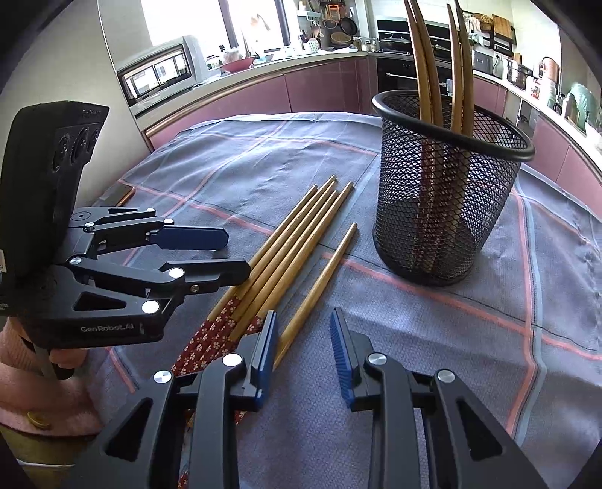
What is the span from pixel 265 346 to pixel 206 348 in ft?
0.166

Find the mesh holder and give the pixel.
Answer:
(447,181)

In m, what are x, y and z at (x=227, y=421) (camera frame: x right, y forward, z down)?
(-0.021, 0.051, 0.045)

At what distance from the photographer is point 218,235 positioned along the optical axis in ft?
0.540

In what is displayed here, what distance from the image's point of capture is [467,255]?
10.7cm

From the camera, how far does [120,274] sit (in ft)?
0.274

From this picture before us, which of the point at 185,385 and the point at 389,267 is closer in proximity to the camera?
the point at 185,385

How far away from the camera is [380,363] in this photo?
7.4cm

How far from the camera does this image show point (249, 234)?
17.6 cm

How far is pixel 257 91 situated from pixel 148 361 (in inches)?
38.65

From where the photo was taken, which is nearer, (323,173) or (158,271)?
(158,271)

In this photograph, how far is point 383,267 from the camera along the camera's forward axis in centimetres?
14.1

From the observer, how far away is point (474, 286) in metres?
0.118

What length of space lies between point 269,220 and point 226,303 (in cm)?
7.8

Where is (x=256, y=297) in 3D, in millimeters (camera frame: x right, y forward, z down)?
(-28, 137, 22)

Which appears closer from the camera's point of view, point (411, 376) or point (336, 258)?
point (411, 376)

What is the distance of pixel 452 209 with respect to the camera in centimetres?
8.4

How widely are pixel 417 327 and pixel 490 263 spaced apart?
8.1 cm
